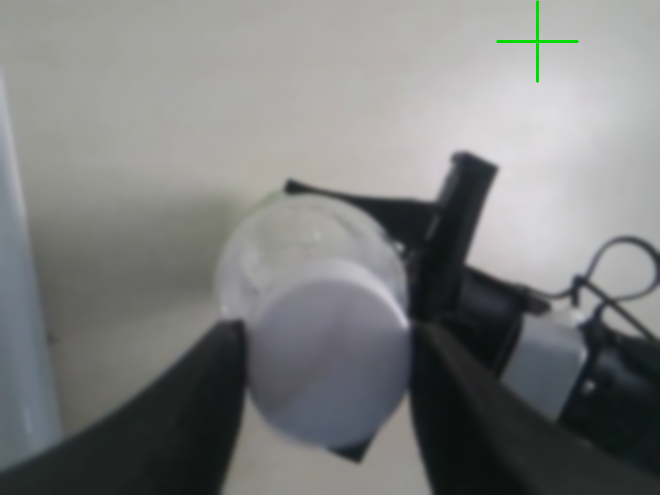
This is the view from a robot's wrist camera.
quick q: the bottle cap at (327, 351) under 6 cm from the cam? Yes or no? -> No.
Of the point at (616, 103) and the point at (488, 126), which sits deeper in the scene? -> point at (616, 103)
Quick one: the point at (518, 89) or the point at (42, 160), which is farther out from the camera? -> point at (518, 89)
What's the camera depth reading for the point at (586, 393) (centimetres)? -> 24.3
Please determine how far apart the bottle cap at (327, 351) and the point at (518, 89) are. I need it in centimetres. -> 42.5
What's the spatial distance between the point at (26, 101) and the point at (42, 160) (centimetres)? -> 3.2
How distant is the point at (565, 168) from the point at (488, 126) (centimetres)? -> 11.2
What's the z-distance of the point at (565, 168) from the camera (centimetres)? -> 50.6
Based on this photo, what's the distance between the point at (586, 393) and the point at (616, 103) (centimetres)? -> 40.6
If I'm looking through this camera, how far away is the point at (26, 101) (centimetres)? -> 27.5
